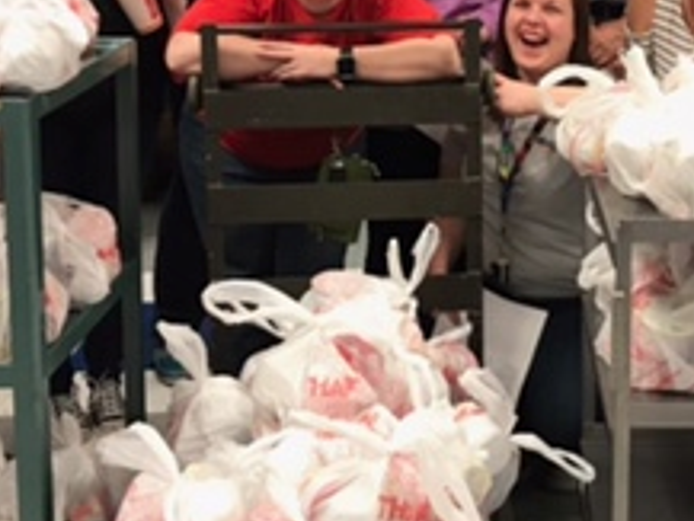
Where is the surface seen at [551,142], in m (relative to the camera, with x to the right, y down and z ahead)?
(0.37, -0.21, 3.14)

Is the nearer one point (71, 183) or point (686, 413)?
point (686, 413)

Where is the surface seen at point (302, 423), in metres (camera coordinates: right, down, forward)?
(-0.06, 0.22, 2.41)

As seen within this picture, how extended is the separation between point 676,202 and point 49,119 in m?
1.63

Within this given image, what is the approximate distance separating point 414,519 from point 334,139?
3.61ft

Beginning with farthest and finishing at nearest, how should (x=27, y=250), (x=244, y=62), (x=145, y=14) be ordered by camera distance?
(x=145, y=14), (x=244, y=62), (x=27, y=250)

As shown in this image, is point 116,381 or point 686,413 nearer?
point 686,413

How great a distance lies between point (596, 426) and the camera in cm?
328

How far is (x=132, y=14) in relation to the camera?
11.5 ft

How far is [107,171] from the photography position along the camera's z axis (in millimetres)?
3623

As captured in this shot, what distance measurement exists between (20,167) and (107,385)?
146 centimetres

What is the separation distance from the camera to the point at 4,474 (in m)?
2.74

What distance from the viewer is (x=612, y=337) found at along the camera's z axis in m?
2.46

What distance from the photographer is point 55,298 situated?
100 inches

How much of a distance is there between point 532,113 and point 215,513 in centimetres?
97

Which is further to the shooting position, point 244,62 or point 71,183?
point 71,183

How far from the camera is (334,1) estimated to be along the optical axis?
10.1 feet

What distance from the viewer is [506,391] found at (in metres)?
2.95

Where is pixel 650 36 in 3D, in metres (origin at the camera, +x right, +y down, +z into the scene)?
(0.56, -0.41, 3.15)

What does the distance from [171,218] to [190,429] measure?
1.52 meters

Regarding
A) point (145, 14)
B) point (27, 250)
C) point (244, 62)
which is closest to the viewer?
point (27, 250)

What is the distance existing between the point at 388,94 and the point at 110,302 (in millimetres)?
558

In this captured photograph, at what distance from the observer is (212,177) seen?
282 cm
